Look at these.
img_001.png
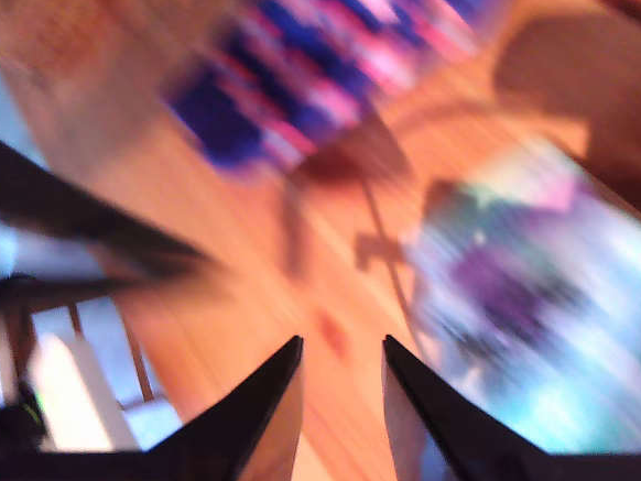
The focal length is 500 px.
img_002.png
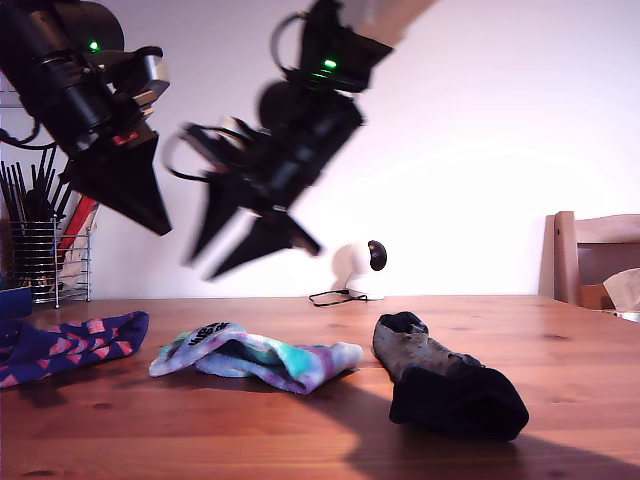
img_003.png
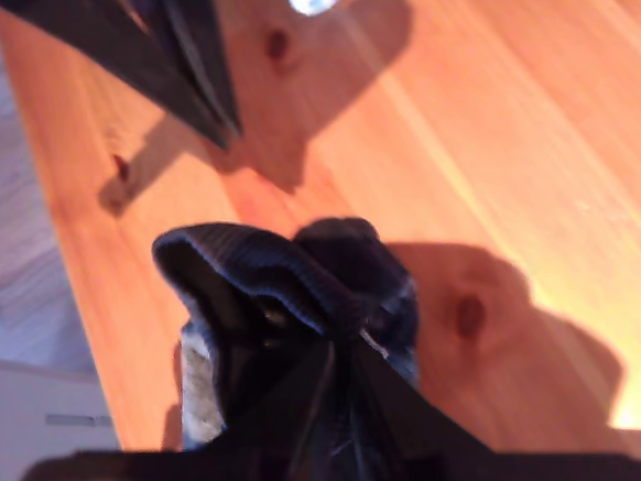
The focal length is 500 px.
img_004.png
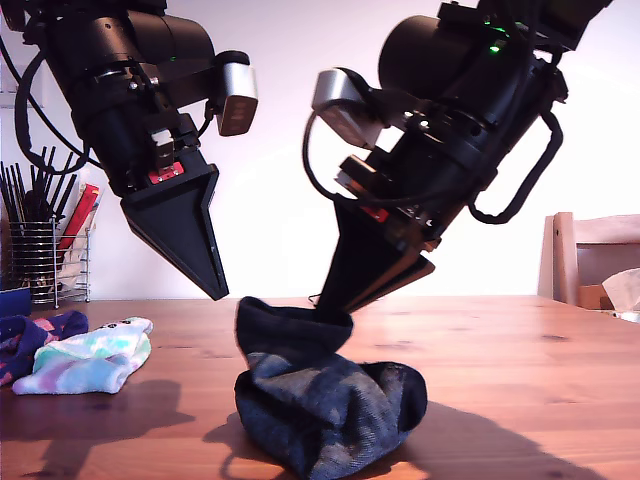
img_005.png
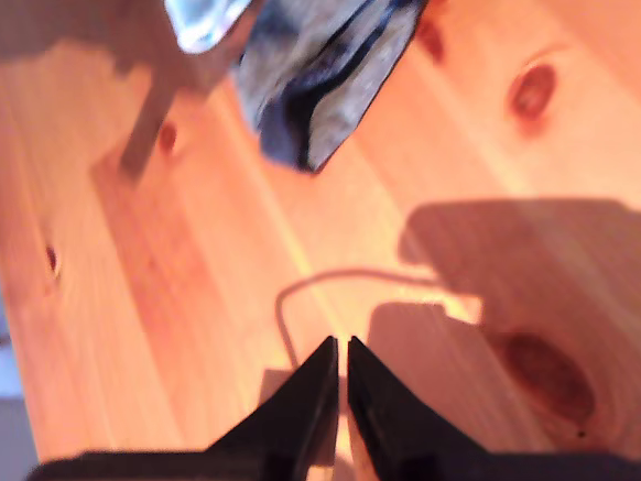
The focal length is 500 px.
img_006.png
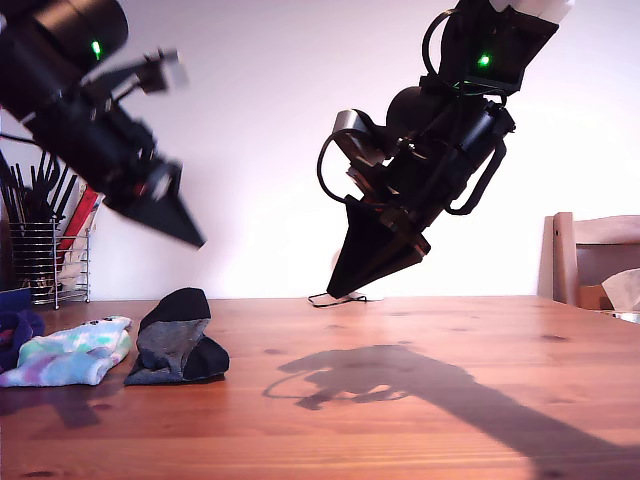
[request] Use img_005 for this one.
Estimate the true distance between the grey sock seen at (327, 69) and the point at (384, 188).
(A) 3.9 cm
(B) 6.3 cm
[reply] B
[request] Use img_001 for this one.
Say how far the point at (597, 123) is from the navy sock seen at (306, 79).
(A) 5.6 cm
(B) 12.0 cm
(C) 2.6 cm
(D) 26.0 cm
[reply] B
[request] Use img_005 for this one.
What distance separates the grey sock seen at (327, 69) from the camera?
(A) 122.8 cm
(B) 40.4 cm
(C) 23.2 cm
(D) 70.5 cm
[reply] C
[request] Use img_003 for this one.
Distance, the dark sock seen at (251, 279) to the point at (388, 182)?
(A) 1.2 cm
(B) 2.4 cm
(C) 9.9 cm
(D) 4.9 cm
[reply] C
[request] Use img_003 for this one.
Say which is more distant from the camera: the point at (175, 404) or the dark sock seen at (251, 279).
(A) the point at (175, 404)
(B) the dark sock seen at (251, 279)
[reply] A
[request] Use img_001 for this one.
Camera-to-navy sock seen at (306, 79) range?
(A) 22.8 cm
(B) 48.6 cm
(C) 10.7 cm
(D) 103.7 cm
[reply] A
